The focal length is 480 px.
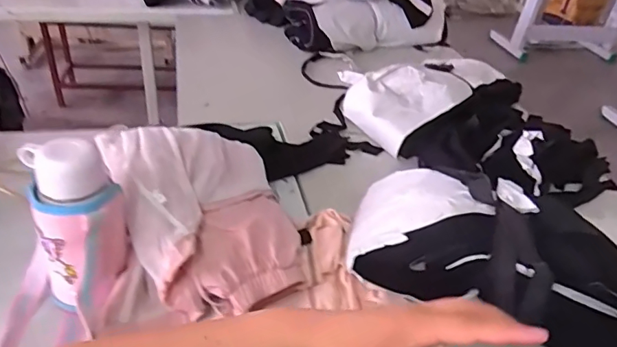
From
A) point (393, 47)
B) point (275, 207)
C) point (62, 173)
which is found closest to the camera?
point (62, 173)

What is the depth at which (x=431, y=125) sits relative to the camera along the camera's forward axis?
0.942 m

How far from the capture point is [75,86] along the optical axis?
8.318 feet

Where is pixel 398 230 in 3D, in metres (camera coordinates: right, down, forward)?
(0.116, 0.073, 0.620)

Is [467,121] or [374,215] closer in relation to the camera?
[374,215]

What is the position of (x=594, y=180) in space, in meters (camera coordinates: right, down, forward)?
(0.553, 0.014, 0.936)

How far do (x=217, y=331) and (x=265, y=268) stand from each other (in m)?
0.232

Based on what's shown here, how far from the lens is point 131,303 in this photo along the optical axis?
579 mm

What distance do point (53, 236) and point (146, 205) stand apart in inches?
4.36

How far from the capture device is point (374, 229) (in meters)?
0.645

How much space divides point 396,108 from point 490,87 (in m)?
0.303

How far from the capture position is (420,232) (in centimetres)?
61.9

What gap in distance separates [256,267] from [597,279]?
41.8cm

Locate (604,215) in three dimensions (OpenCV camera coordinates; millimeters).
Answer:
(528, 75, 866)

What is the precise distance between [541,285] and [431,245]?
0.134 meters

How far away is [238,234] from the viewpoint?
61.2 cm

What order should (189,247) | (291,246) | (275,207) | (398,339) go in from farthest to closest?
1. (275,207)
2. (291,246)
3. (189,247)
4. (398,339)

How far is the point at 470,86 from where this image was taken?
3.431 ft

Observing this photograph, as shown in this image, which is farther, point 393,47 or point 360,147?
point 393,47

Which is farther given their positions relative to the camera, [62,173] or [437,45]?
[437,45]

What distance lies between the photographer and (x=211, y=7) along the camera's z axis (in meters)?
1.586

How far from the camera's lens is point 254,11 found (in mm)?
1577

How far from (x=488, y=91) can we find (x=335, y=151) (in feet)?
1.420
